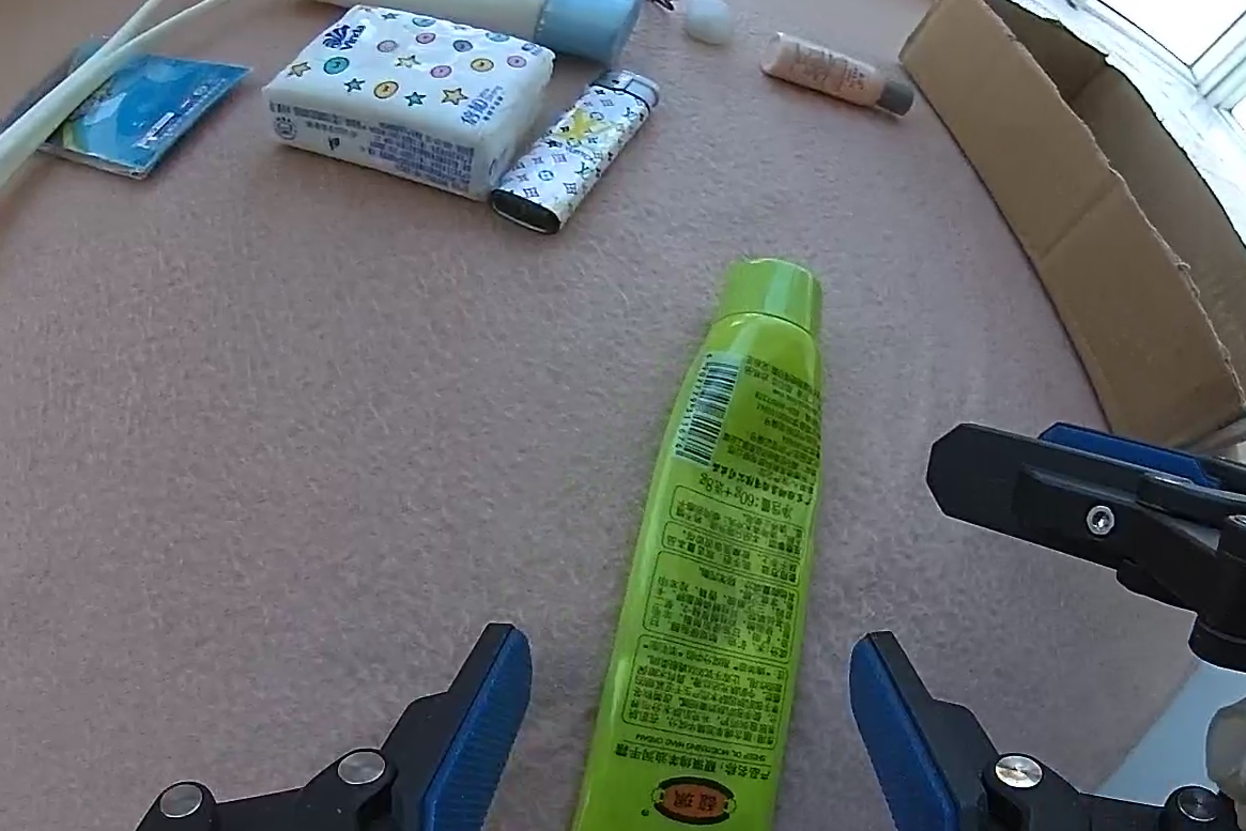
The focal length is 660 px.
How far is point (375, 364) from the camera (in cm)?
14.4
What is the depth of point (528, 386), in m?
0.155
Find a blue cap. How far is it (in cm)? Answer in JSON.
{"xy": [588, 16], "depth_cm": 19.0}
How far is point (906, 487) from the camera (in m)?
0.183
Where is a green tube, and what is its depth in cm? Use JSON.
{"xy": [683, 769], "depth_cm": 12.1}
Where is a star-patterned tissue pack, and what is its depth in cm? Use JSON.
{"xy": [404, 93], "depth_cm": 14.5}
